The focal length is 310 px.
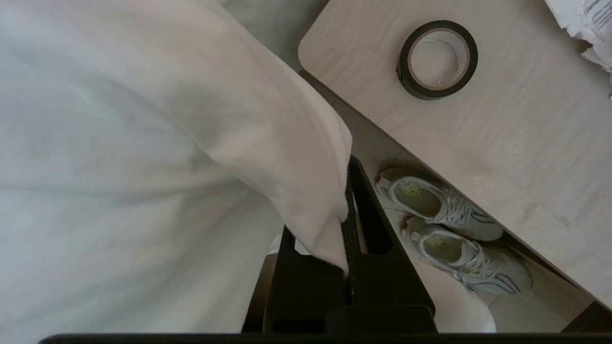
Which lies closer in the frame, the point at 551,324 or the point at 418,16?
the point at 418,16

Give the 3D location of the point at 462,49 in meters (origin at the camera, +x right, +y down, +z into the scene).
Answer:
(0.141, -0.112, 0.277)

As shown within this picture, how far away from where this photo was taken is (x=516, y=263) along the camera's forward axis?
79.6 cm

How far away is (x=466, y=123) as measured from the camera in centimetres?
28.2

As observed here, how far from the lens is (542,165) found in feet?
0.915

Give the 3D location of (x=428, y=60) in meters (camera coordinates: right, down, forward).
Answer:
(0.112, -0.103, 0.282)

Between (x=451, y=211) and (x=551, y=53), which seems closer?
(x=551, y=53)

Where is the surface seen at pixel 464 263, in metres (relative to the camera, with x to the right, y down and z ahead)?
(0.391, 0.222, 0.760)

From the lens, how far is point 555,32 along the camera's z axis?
272 millimetres

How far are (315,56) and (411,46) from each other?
0.085 metres

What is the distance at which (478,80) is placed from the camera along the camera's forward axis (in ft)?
0.911

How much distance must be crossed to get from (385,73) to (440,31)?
6.1 cm

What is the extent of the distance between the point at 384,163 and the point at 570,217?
582 millimetres

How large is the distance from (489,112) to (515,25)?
79 millimetres

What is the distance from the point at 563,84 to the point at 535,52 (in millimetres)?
38

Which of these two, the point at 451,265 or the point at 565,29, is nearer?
the point at 565,29

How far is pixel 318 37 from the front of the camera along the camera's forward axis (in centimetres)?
27.4

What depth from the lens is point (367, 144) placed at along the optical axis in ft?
2.816

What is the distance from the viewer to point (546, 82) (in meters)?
0.275

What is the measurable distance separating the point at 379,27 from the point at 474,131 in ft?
0.418

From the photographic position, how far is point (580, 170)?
278mm
